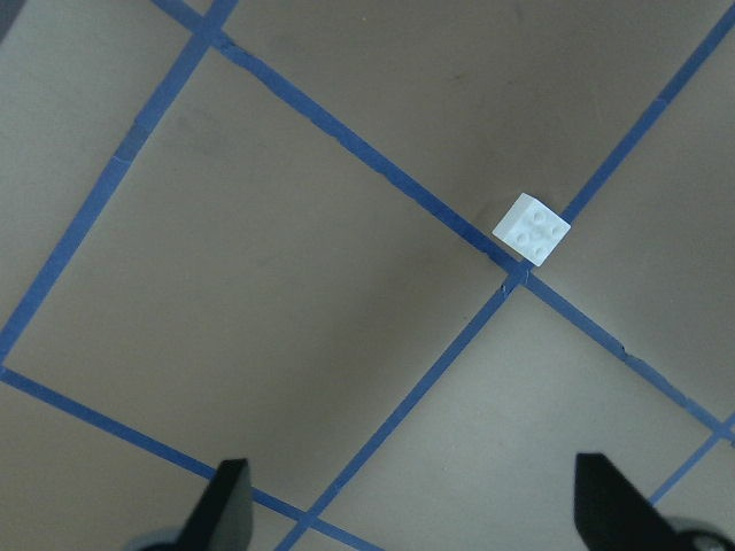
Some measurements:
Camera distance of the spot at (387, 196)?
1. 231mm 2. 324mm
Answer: 2
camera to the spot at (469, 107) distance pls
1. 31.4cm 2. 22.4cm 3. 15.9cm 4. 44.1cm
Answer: 1
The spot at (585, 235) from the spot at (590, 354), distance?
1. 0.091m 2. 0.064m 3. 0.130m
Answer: 1
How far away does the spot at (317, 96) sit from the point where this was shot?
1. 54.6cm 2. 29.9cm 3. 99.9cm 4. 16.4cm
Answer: 2
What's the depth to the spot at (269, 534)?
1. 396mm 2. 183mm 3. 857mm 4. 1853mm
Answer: 1
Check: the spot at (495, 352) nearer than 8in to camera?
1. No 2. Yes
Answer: 1
